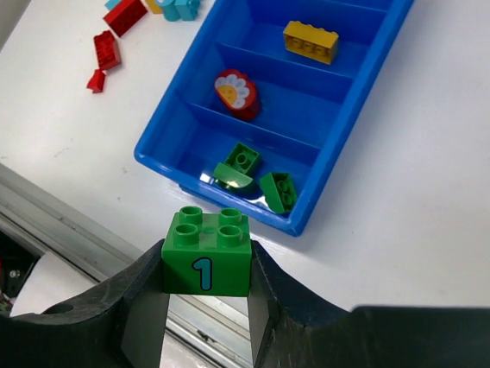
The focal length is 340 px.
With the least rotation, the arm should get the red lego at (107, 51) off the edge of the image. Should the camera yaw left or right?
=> right
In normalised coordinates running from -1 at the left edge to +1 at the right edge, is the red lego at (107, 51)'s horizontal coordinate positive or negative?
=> negative
